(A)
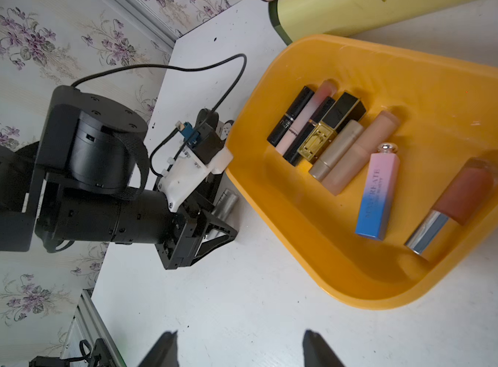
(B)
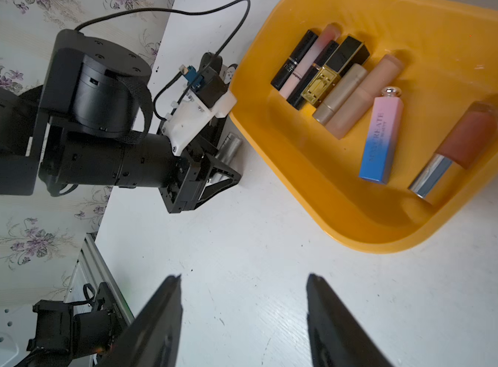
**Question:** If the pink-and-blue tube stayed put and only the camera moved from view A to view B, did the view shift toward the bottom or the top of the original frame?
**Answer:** the bottom

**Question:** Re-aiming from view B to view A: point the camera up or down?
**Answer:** up

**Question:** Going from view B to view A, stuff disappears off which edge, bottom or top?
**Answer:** bottom

